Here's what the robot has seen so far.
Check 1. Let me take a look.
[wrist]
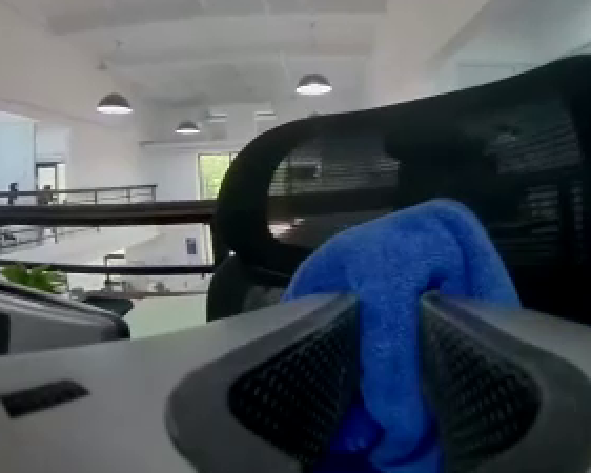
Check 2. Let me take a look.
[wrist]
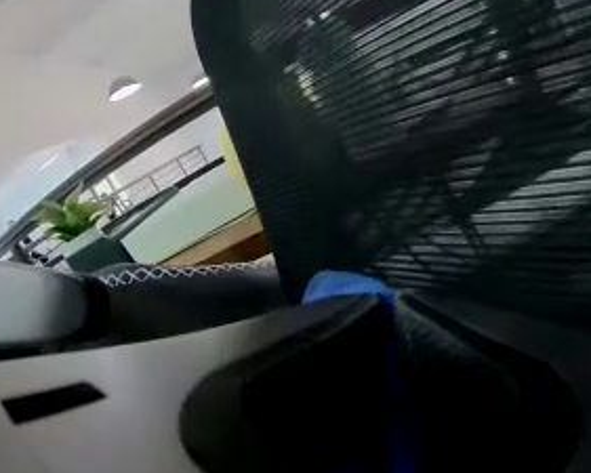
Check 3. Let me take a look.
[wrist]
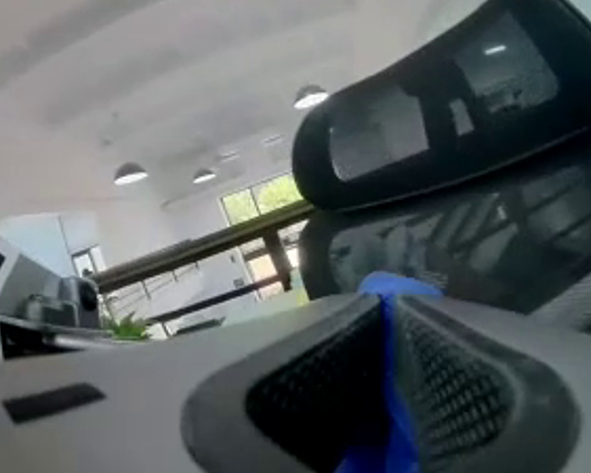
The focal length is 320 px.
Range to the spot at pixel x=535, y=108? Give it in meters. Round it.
0.19 m
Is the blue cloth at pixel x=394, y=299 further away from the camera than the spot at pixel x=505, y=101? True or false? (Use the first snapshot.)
false
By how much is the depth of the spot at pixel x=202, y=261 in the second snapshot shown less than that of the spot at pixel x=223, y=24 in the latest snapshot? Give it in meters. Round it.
3.38 m
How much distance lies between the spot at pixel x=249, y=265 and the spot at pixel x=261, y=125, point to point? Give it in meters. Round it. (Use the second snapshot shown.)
0.13 m
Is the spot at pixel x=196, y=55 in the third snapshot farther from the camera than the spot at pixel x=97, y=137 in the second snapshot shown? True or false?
false
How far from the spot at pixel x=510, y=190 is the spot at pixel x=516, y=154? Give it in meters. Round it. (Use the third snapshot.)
0.04 m
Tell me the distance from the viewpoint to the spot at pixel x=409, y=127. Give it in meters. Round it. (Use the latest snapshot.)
0.31 m
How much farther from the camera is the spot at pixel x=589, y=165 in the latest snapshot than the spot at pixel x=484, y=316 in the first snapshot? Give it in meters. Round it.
0.10 m
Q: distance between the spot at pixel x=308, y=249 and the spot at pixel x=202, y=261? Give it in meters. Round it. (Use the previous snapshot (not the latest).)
0.23 m
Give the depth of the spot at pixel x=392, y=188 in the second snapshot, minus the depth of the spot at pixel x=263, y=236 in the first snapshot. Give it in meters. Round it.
-0.16 m
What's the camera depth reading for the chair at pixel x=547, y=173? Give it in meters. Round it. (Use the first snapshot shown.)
0.13 m
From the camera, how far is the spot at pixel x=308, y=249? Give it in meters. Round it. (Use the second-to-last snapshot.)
0.23 m
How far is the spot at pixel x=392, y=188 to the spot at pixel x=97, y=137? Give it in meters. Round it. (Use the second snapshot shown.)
7.40 m
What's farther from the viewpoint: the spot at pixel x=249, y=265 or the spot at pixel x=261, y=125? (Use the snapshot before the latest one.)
the spot at pixel x=249, y=265
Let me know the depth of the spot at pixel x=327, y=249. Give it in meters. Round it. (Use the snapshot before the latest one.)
0.21 m
